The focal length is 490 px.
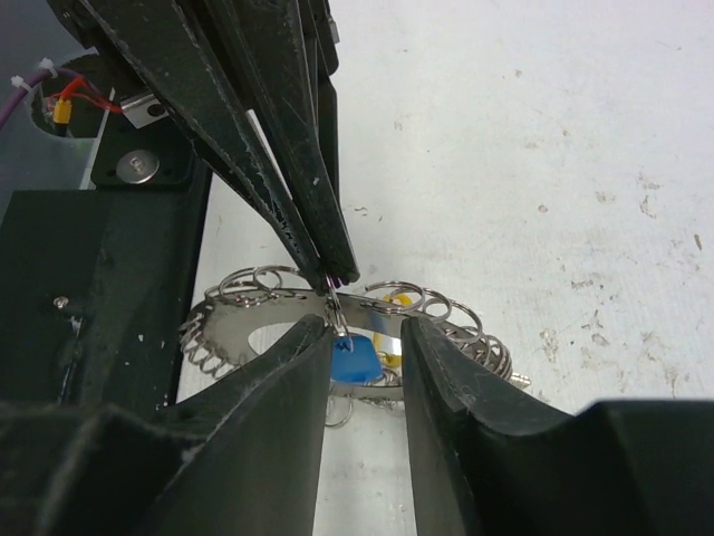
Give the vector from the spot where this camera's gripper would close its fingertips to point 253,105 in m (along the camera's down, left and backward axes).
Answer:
(-0.060, 0.029, 0.024)

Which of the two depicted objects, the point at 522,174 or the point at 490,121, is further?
the point at 490,121

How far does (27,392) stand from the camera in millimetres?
289

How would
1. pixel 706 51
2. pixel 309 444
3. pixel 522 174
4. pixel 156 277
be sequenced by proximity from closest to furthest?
pixel 309 444 < pixel 156 277 < pixel 522 174 < pixel 706 51

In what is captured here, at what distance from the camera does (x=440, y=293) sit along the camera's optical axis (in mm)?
312

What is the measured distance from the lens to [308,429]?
10.1 cm

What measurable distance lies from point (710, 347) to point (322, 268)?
283mm

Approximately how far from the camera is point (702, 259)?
323 millimetres

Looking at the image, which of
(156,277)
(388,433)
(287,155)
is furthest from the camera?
(156,277)

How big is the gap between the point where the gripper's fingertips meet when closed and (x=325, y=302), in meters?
0.021

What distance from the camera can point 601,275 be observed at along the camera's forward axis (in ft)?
1.045

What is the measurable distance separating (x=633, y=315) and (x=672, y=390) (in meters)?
0.050

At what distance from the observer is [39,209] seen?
1.136 feet

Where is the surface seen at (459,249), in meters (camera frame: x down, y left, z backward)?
(-0.013, -0.070, -0.329)

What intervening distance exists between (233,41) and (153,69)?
2.0 cm

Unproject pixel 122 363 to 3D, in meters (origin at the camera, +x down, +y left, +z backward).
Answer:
(0.058, 0.142, -0.296)

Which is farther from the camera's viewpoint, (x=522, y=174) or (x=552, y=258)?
(x=522, y=174)

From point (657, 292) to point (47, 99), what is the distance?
0.471m

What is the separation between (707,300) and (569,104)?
184 mm

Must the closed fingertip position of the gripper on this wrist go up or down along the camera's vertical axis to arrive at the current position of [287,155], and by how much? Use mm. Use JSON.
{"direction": "up", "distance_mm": 47}

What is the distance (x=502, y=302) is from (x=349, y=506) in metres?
0.153

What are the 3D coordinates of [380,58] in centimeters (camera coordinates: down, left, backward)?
(-17.9, -2.1, -41.3)

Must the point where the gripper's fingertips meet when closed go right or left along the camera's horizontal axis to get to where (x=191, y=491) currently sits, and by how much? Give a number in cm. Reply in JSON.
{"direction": "left", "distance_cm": 1.8}

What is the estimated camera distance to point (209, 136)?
12.3cm

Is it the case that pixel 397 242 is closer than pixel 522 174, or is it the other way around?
pixel 397 242

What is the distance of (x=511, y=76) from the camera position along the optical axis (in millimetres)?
404

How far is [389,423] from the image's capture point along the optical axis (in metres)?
0.278
